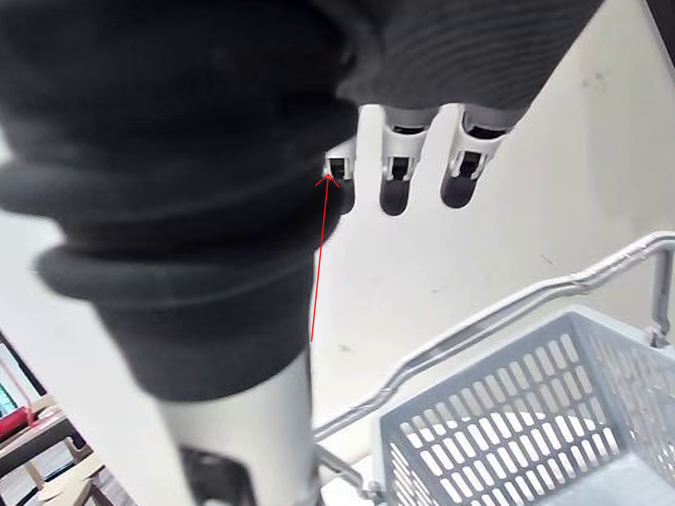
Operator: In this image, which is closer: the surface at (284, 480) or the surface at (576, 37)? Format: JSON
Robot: {"result": "surface at (576, 37)"}
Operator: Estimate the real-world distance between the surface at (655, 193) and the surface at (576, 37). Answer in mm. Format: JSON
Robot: {"result_mm": 607}
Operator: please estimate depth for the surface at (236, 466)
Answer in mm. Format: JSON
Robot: {"result_mm": 98}
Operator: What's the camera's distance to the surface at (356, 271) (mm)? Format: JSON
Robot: {"result_mm": 581}
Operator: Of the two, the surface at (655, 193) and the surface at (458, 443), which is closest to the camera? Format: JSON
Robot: {"result": "surface at (458, 443)"}
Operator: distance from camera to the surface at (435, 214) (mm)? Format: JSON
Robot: {"result_mm": 552}
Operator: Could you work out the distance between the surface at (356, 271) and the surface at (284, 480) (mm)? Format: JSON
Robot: {"result_mm": 476}
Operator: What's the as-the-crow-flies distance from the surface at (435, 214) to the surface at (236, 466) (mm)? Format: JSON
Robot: {"result_mm": 498}
